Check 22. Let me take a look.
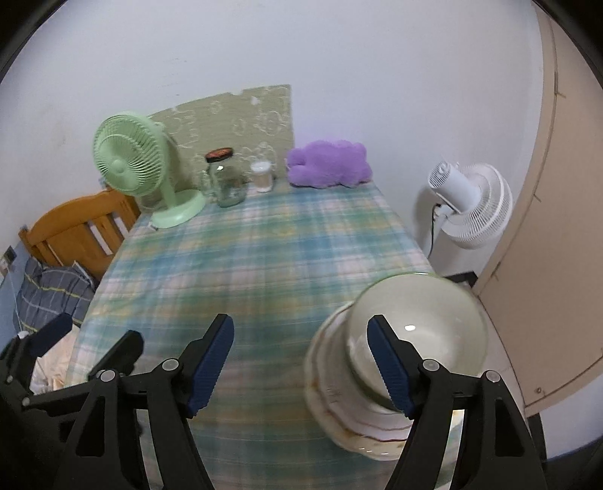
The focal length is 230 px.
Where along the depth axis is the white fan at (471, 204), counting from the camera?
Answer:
52.7 cm
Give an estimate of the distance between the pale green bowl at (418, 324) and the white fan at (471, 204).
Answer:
55.2 cm
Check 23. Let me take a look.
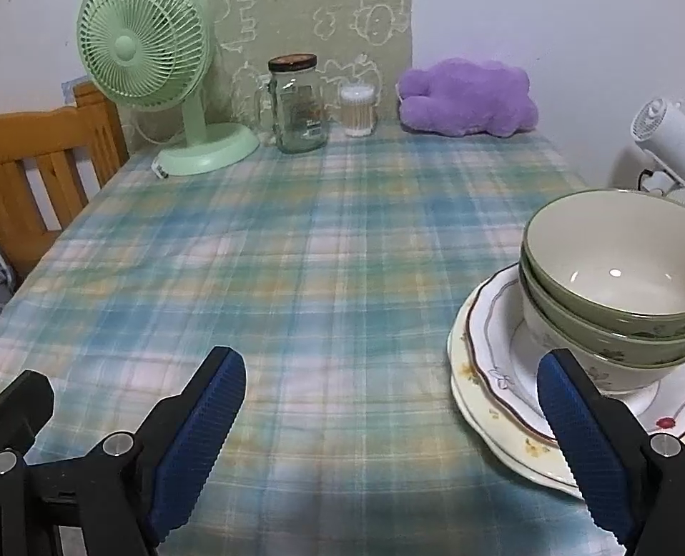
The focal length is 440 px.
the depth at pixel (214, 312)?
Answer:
37.9 cm
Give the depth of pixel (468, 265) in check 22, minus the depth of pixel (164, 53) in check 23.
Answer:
61.0 cm
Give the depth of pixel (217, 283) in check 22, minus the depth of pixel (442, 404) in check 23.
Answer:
9.5 cm
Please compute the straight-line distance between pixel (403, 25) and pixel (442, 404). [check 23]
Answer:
60.8 cm
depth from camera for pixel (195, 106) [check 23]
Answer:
61.9 cm
